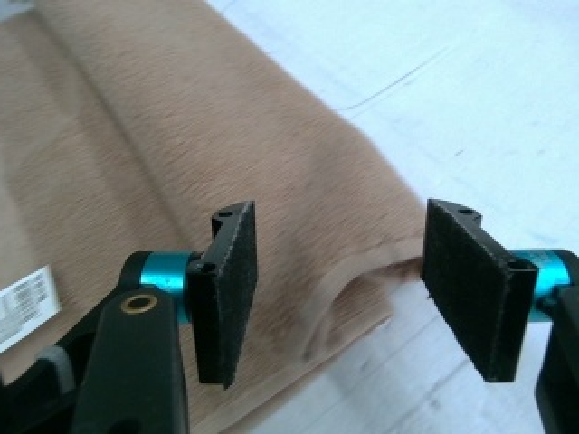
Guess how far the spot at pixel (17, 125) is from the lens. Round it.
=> 26 centimeters.
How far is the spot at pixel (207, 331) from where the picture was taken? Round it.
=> 8 centimeters.
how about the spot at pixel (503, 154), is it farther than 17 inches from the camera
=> No.
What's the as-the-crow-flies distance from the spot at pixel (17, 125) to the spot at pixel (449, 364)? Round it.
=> 29 centimeters.
